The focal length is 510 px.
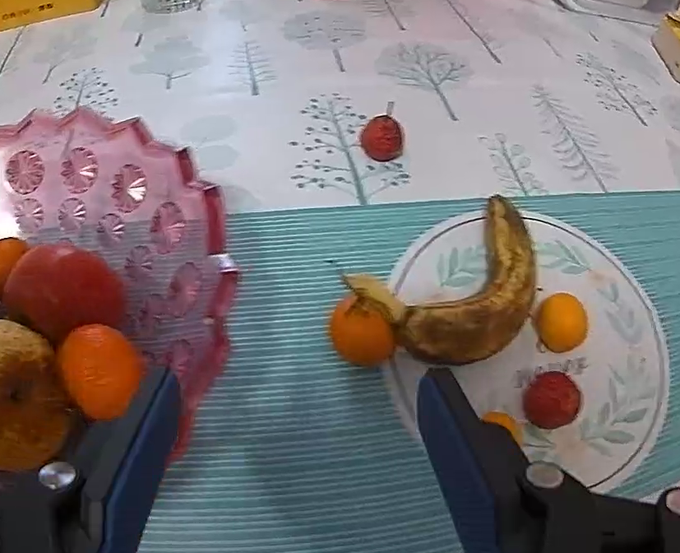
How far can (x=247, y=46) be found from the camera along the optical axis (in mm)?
447

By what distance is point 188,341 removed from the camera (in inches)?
8.67

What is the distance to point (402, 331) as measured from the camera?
0.826ft

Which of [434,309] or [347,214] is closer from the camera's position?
[434,309]

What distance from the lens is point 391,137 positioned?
13.87 inches

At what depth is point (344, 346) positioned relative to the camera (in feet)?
0.848

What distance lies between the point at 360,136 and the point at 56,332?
25.1 cm

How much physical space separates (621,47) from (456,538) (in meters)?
0.600

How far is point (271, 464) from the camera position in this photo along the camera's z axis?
0.792ft

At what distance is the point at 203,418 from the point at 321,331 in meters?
0.083

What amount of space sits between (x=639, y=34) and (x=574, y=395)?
595mm

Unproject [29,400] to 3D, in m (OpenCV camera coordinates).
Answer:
(-0.133, 0.056, 0.184)

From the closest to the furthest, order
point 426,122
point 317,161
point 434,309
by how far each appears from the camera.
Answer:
1. point 434,309
2. point 317,161
3. point 426,122

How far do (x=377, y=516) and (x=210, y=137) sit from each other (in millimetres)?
292

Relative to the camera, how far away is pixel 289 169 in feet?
1.165

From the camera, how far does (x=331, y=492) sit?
23.6 centimetres

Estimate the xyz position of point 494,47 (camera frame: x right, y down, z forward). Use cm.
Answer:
(17.0, -24.2, 48.2)

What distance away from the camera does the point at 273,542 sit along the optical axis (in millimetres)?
219

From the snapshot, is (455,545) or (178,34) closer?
(455,545)

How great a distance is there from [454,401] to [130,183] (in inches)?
9.54

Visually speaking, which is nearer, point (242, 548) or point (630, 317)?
point (242, 548)

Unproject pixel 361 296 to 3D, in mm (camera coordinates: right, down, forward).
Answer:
(11, 10, 252)

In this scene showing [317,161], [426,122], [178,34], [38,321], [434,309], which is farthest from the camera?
[178,34]
